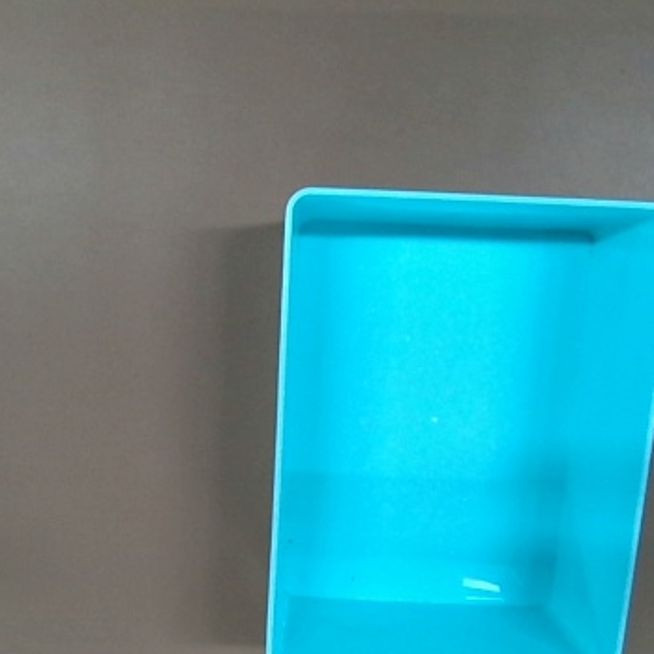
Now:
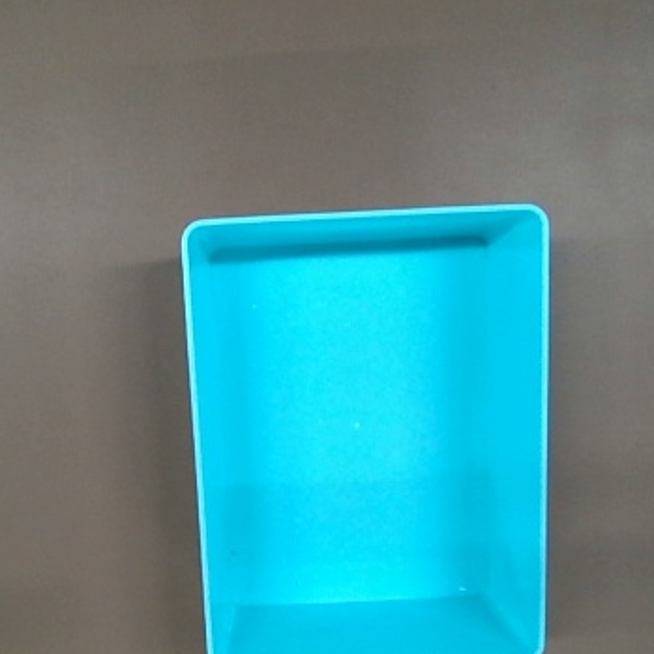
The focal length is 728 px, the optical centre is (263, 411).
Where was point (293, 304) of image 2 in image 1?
[382, 286]
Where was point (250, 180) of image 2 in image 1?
[350, 149]
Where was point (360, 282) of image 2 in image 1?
[456, 269]
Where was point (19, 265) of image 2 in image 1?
[94, 217]
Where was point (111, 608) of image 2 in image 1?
[157, 586]
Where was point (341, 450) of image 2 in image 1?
[416, 445]
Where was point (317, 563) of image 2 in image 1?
[377, 559]
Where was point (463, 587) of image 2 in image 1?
[526, 597]
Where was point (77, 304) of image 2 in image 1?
[152, 264]
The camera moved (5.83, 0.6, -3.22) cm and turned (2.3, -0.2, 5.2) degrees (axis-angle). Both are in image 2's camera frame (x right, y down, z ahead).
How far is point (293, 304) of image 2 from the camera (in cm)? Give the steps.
Same point in image 1: (382, 286)
Lens distortion: small
Without the rotation = (382, 286) rotated by (-2.3, 0.2, -5.2) degrees = (373, 305)
Disparity in x = 373 − 293 = 80 px
Pixels from centre = 373 − 263 = 110 px
Depth = (focal length × move right − pixels from centre × move ahead) / disparity = (728 × 5.83 − 110 × (-3.22)) / 80 = (4244.24 − (-354.2)) / 80 = 4598.44 / 80 = 57.5 cm
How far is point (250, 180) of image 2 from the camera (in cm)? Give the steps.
Same point in image 1: (350, 149)
Lens distortion: small
Without the rotation = (350, 149) rotated by (-2.3, 0.2, -5.2) degrees = (329, 175)
Disparity in x = 329 − 250 = 79 px
Pixels from centre = 329 − 263 = 66 px
Depth = (focal length × move right − pixels from centre × move ahead) / disparity = (728 × 5.83 − 66 × (-3.22)) / 79 = (4244.24 − (-212.52)) / 79 = 4456.76 / 79 = 56.4 cm
